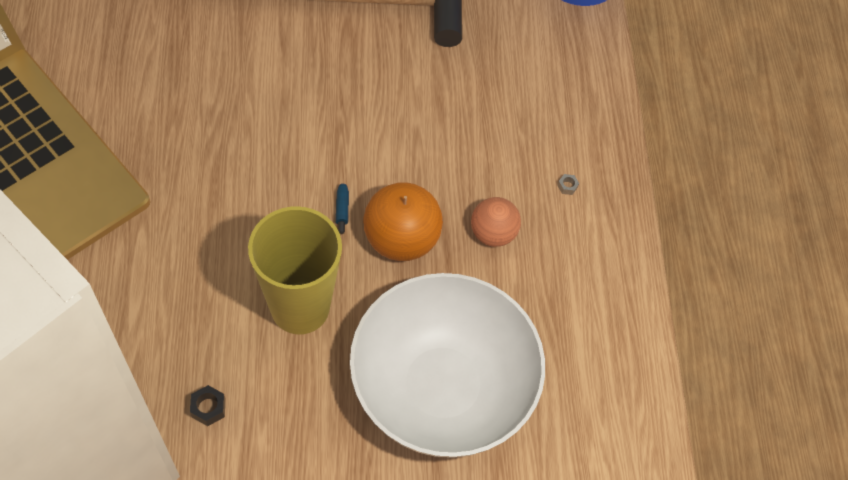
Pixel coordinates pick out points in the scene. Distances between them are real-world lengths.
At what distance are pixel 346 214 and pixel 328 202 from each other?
2.5cm

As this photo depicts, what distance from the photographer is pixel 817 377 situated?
164.5 cm

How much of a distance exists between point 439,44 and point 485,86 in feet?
0.205

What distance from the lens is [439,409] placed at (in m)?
0.876

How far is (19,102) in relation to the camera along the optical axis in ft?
3.202

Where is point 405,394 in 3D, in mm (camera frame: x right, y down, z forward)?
(-15, 124, 879)

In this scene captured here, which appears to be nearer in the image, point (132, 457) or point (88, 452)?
point (88, 452)

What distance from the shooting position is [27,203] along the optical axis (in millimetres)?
930

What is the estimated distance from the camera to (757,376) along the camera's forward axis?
1639 millimetres

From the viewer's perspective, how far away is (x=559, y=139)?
1.011 m

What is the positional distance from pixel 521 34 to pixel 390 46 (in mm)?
129

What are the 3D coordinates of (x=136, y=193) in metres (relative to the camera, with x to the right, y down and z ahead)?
(-0.247, -0.040, 0.941)

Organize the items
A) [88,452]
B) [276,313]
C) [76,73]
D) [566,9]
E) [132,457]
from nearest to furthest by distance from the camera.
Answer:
1. [88,452]
2. [132,457]
3. [276,313]
4. [76,73]
5. [566,9]

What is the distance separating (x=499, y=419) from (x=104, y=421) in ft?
1.067

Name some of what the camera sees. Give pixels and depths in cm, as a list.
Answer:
- cup [296,260]: 89.2 cm
- ball [496,221]: 91.9 cm

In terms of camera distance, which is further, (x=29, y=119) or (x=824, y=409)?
(x=824, y=409)

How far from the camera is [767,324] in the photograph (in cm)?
168.1

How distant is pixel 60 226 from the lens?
0.922 metres
